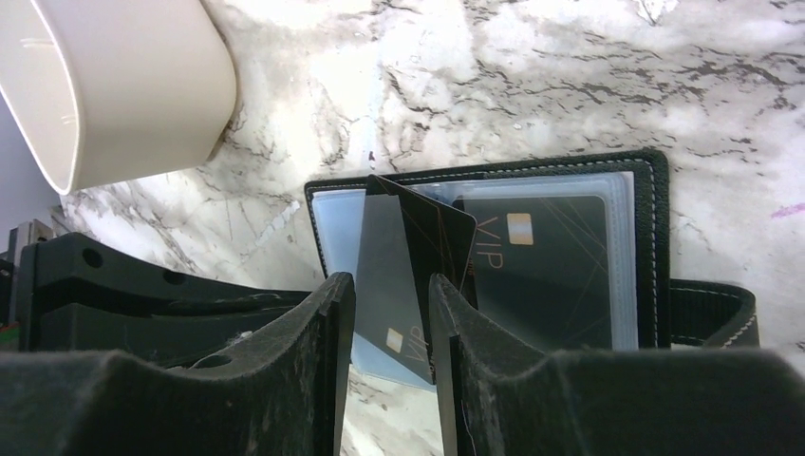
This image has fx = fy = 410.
Along the tool axis, the card holder at x=339, y=197 sits beyond the tool tip by 5.8 cm.
To be in line with the dark VIP credit card at x=537, y=284, the fingertips should slide 5.2 cm right.
In the photo, the card holder at x=339, y=197 is found to the left of the gripper.
